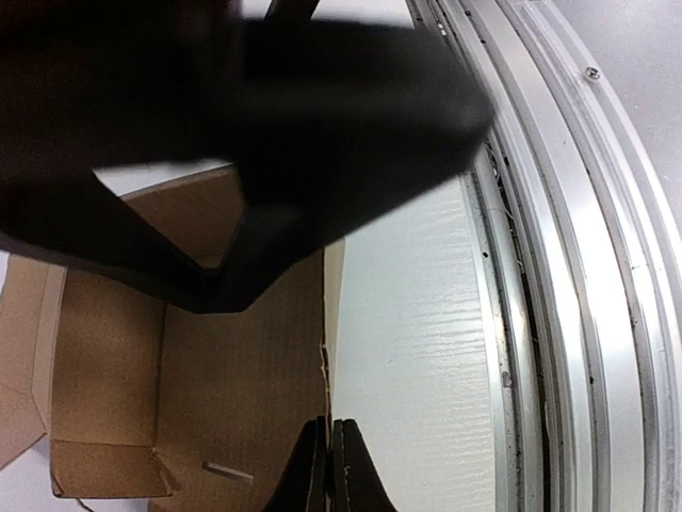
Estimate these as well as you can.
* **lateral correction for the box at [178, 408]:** left
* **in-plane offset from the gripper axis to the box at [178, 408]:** 75 millimeters to the left, 49 millimeters down
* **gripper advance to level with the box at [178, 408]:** 46 millimeters
